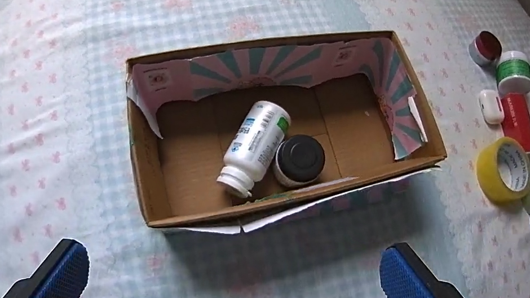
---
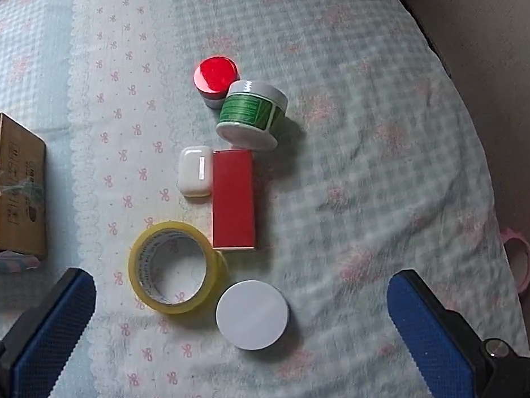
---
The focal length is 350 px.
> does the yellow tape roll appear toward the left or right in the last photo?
left
